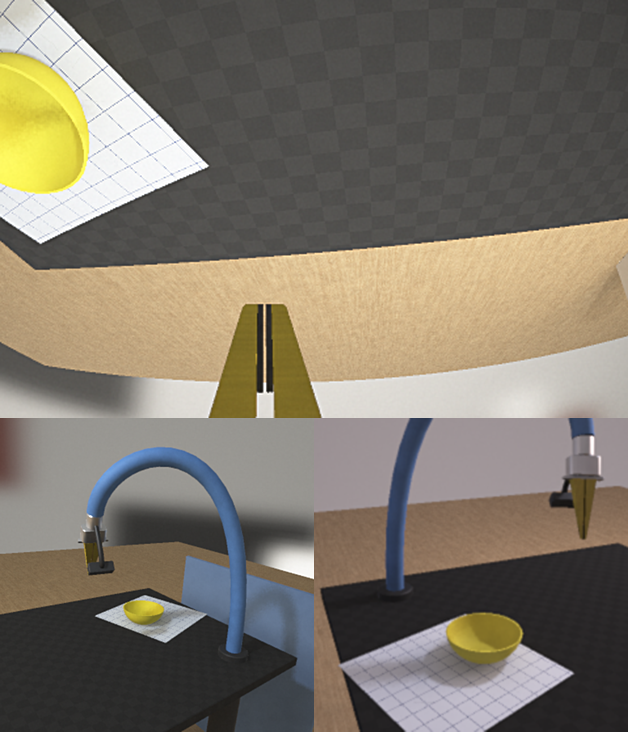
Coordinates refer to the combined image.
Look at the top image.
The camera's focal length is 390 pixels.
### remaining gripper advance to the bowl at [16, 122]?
23.8 centimetres ahead.

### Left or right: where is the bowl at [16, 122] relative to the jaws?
Easy: left.

